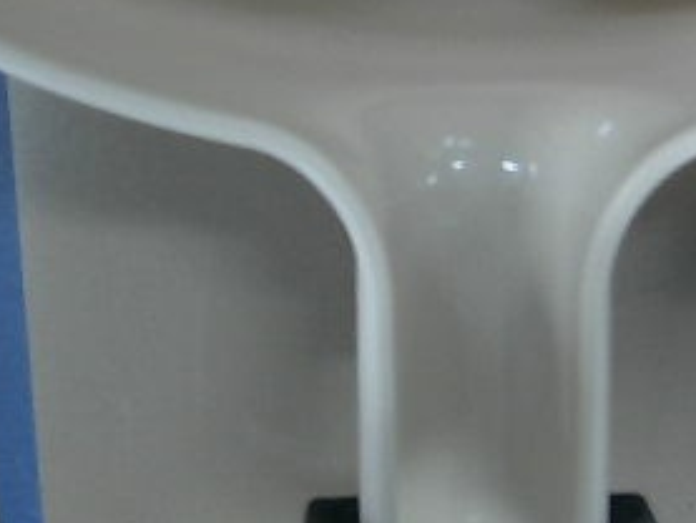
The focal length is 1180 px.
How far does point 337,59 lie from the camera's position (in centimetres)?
17.2

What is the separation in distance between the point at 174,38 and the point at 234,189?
4.8 cm

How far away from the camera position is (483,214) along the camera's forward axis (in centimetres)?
15.2

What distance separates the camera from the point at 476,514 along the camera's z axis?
154 mm

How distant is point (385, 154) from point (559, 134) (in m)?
0.023

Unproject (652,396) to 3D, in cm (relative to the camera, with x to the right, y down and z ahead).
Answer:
(5.8, 2.6, 22.3)

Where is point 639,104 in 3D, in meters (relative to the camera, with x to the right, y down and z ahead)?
(0.037, -0.020, 0.150)

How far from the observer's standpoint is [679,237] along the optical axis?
0.211 meters

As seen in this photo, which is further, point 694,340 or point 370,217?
point 694,340

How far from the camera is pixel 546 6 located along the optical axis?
0.615ft

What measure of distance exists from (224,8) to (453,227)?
5.9cm

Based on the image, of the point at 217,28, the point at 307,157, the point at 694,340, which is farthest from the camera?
the point at 694,340

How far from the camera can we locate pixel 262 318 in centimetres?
22.4

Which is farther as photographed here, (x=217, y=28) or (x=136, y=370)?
(x=136, y=370)

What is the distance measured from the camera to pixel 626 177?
5.82 inches

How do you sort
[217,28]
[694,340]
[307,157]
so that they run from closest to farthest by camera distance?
[307,157] < [217,28] < [694,340]

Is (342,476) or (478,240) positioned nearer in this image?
(478,240)

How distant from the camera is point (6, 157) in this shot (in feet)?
0.714

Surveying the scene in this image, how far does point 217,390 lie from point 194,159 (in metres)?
0.047

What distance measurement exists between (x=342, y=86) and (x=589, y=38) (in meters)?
0.042

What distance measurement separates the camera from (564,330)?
151 mm

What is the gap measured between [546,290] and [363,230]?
25mm

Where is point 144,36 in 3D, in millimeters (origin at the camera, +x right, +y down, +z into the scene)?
(-29, -32, 169)
